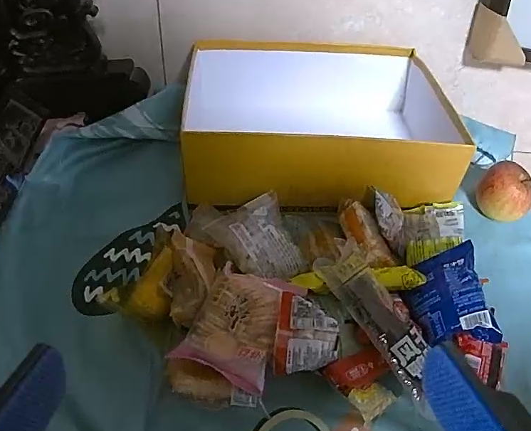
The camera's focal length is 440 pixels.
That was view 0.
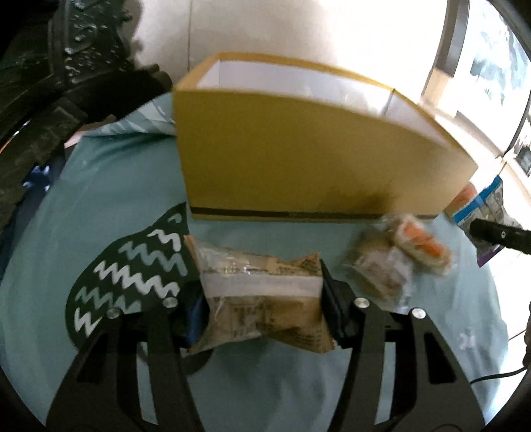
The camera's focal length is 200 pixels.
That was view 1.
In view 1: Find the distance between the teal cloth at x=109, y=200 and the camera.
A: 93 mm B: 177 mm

B

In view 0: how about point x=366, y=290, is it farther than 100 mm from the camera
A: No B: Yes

B

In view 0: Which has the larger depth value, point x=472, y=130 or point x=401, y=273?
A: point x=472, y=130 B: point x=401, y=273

A

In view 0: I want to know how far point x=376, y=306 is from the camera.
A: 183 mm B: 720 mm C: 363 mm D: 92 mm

C

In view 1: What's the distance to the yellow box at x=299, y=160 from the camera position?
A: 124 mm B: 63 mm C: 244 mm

A

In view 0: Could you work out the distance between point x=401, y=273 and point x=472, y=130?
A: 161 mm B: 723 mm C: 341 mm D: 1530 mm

C

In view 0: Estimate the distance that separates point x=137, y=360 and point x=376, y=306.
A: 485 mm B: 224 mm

B

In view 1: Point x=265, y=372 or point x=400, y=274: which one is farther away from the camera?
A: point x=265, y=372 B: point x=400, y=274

B

